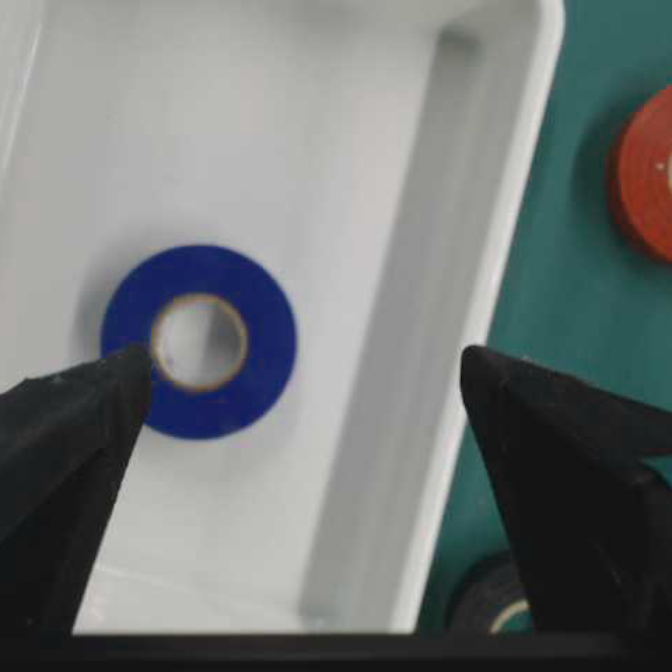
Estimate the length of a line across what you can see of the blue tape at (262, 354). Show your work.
Physical size ≈ 7.4 cm
Edge pixels: (150, 258), (256, 421)
Size in the image = √((256 − 150)² + (421 − 258)²) = 194 px
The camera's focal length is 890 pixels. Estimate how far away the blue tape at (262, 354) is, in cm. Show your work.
Distance from the camera = focal length × physical size ÷ size in the image = 890 × 7.4 ÷ 194 = 33.9 cm
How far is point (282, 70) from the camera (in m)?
0.36
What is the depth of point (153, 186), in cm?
36.2
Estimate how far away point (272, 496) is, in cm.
36.0
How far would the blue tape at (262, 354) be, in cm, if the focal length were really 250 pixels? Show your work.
Distance from the camera = focal length × physical size ÷ size in the image = 250 × 7.4 ÷ 194 = 9.5 cm
